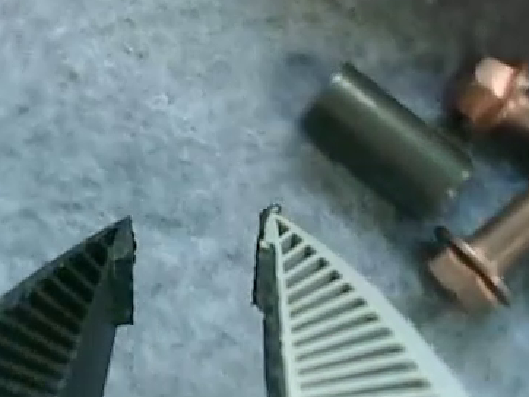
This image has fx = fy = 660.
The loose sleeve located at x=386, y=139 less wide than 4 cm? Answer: Yes
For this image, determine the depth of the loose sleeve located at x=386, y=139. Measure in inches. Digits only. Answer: 5.3
